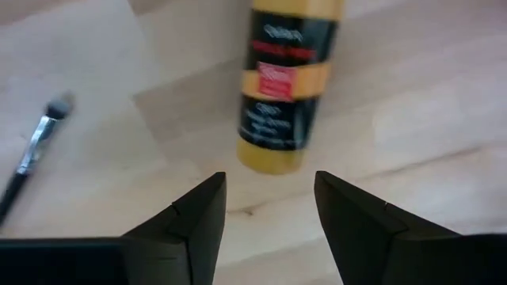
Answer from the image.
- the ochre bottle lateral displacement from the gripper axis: 0.004 m to the right
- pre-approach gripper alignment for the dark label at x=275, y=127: 0.001 m to the left / 0.025 m up
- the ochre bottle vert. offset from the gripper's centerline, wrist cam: 0.062 m up
